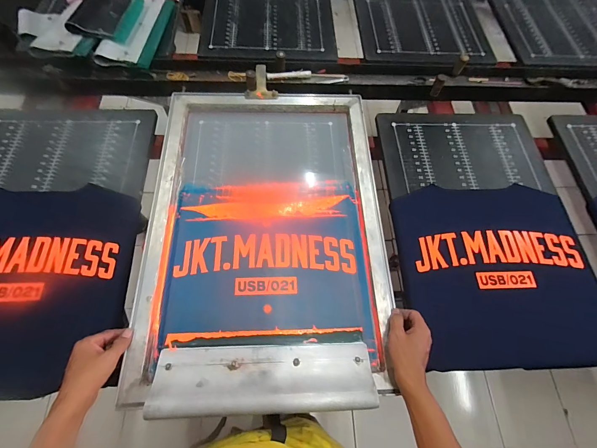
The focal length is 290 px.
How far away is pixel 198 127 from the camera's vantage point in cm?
70.4

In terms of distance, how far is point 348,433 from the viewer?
1130 mm

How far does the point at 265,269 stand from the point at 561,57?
3.409 feet

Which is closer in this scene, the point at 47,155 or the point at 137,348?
the point at 137,348

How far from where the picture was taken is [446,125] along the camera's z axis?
0.744 meters

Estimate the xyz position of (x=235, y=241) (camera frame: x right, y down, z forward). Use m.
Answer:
(-0.127, 0.036, 0.597)

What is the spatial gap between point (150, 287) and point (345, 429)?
1019 mm

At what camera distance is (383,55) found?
32.71 inches

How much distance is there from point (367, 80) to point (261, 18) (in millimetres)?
388

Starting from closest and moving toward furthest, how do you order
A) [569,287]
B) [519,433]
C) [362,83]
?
1. [569,287]
2. [362,83]
3. [519,433]

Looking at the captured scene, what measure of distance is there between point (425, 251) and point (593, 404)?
125.2 cm

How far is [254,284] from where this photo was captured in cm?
56.4

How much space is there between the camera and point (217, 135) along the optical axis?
2.297 ft

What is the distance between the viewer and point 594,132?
2.462ft

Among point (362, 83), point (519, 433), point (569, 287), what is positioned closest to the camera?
point (569, 287)

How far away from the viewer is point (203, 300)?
21.67 inches

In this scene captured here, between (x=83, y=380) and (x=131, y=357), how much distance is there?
0.239 ft

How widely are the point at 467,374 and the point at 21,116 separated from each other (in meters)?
1.701

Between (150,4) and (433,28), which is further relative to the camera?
(433,28)

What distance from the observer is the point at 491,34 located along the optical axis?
0.925 m

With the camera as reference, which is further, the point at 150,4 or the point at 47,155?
the point at 150,4

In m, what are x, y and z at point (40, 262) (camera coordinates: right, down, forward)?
(-0.491, 0.074, 0.559)

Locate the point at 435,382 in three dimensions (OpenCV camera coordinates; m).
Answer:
(0.561, 0.649, 1.207)
